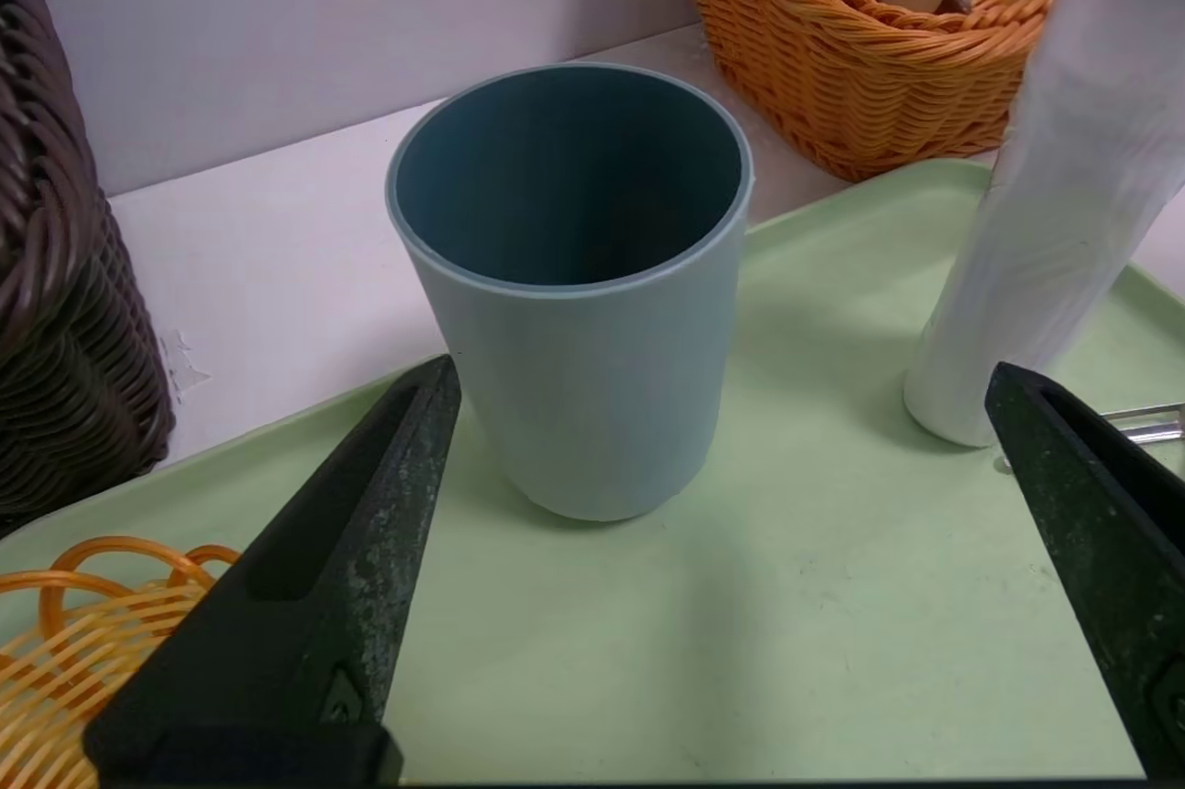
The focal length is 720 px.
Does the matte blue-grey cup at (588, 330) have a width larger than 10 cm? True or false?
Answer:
false
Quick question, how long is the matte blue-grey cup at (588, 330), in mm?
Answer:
around 113 mm
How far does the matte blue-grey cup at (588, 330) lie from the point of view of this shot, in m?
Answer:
around 0.129 m
